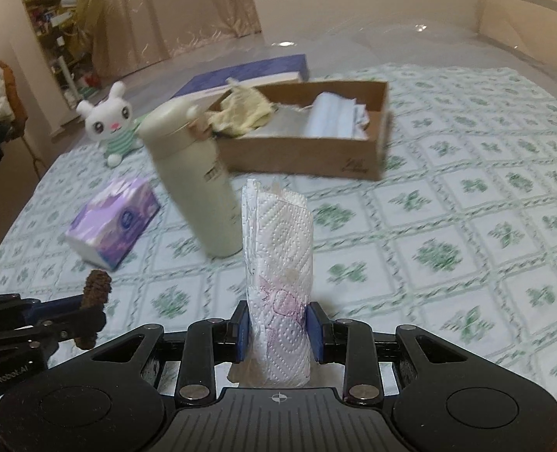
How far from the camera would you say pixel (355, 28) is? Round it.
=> 115 centimeters
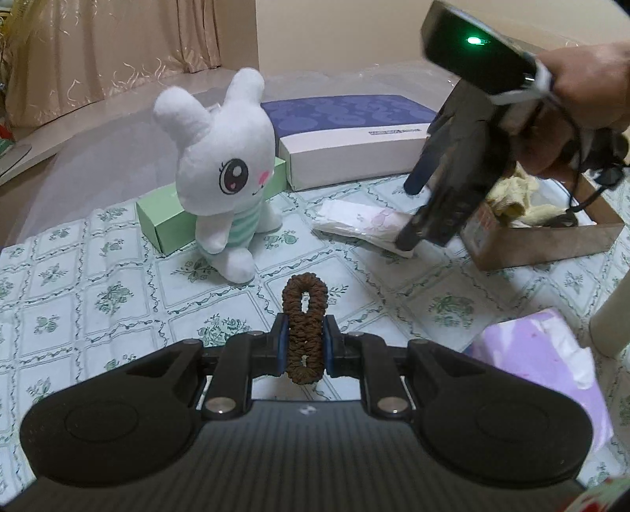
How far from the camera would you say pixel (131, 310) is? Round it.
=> 25 centimeters
